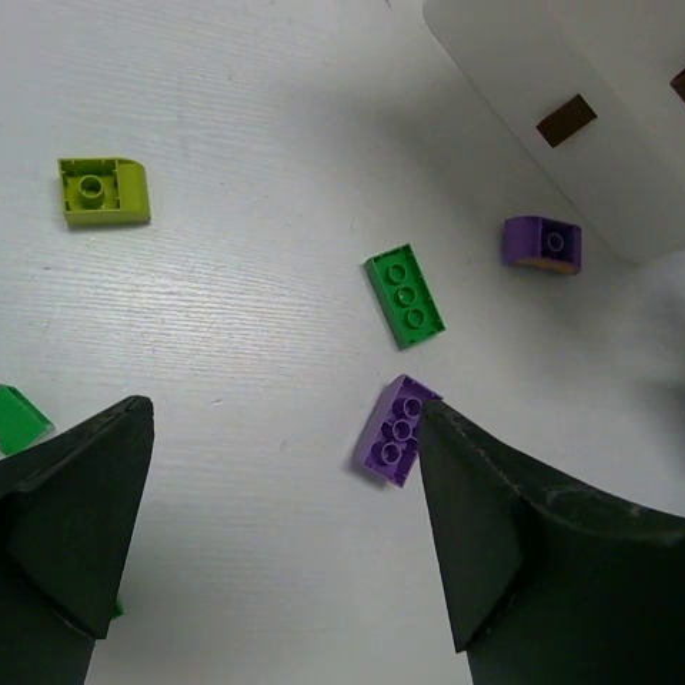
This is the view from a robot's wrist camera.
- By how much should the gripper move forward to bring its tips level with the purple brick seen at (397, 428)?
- 0.104 m
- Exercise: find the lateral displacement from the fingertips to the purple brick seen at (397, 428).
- 0.064 m to the right
